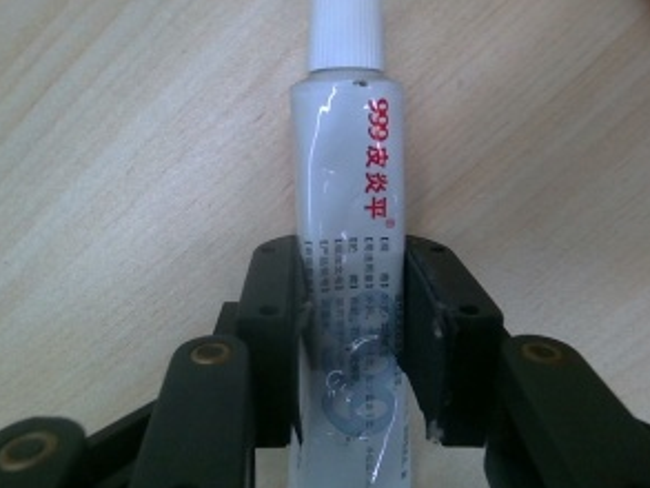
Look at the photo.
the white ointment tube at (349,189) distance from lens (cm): 8.3
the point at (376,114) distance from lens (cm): 8.2
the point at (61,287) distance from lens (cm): 10.4
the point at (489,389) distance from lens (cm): 7.4
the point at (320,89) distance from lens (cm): 8.1
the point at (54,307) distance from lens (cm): 10.5
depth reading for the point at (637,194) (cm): 10.8
